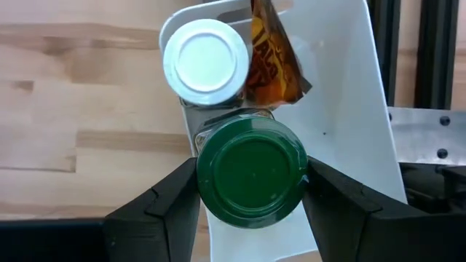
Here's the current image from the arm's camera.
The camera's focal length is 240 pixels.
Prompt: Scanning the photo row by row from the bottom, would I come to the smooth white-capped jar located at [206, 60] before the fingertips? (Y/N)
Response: N

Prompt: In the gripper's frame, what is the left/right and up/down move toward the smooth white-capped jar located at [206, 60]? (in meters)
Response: left 0.024 m, up 0.047 m

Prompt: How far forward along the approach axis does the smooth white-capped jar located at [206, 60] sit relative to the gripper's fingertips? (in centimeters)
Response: about 3.0 cm

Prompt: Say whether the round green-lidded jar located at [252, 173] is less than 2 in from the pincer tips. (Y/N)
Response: Y

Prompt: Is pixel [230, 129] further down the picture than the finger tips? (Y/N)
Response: N

